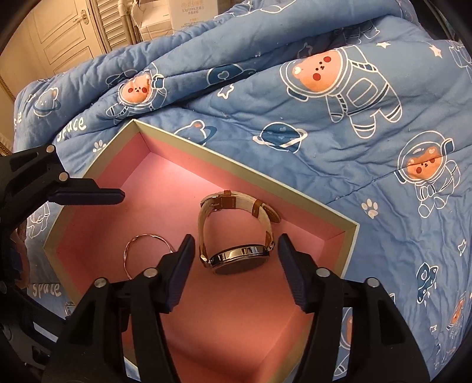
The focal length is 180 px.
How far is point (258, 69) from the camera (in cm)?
16.1
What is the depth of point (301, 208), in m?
0.115
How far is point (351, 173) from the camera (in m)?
0.154
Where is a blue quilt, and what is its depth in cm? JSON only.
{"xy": [338, 99], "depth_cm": 12.0}
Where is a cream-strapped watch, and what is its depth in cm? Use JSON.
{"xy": [246, 257], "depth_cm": 9.9}
